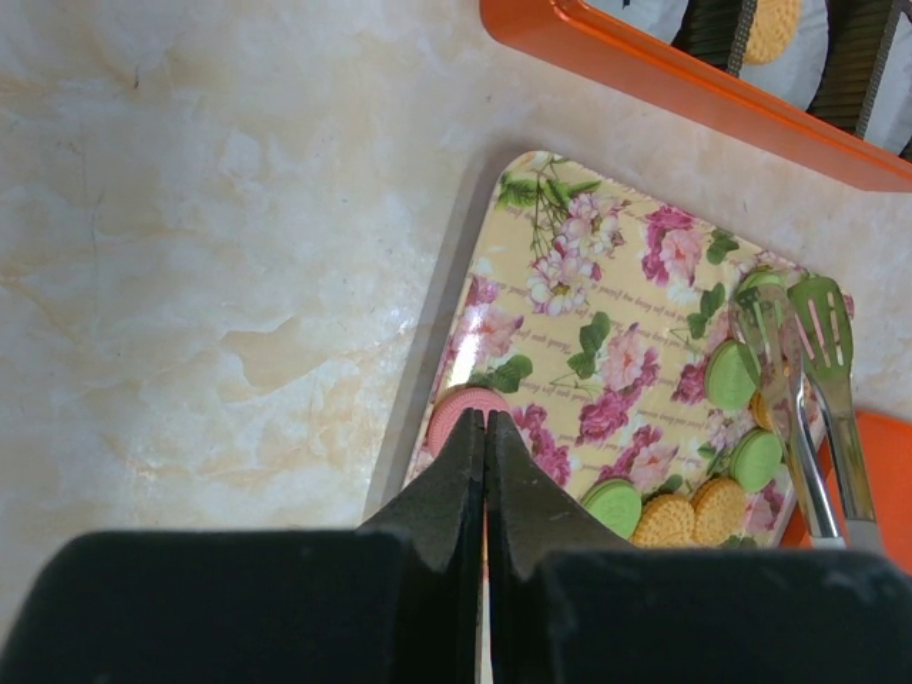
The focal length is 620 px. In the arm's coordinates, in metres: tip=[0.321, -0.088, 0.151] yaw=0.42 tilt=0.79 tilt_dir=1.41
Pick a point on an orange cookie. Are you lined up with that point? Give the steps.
Orange cookie: pixel (666, 520)
Spot straight below the gripper: (334, 324)
Gap right in the image ≈ 0.196 m
Gap up in the image ≈ -0.141 m
Image right, in the arm's axes = (cos(yaw), sin(yaw)) = (cos(0.42), sin(0.42)) = (0.913, 0.408)
Image up, in the arm's axes = (-sin(yaw), cos(yaw)) = (-0.408, 0.913)
Move = gap right × image right + gap up × image up = 0.196 × (0.913, 0.408) + (-0.141) × (-0.408, 0.913) = (0.236, -0.049) m
Goal = tip + move = (0.321, -0.088) + (0.236, -0.049) = (0.557, -0.137) m
Distance to move = √(0.236² + (-0.049)²) = 0.241 m
Lined up (within 0.02 m)? 0.241 ≥ 0.02, so no
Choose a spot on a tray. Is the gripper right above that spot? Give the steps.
Tray: pixel (603, 274)
Spot straight below the gripper: (334, 324)
Gap right in the image ≈ 0.141 m
Gap up in the image ≈ 0.014 m
Image right, in the arm's axes = (cos(yaw), sin(yaw)) = (cos(0.42), sin(0.42)) = (0.913, 0.408)
Image up, in the arm's axes = (-sin(yaw), cos(yaw)) = (-0.408, 0.913)
Move = gap right × image right + gap up × image up = 0.141 × (0.913, 0.408) + 0.014 × (-0.408, 0.913) = (0.123, 0.070) m
Goal = tip + move = (0.321, -0.088) + (0.123, 0.070) = (0.444, -0.018) m
Distance to move = √(0.123² + 0.070²) = 0.142 m
Lined up (within 0.02 m)? 0.142 ≥ 0.02, so no
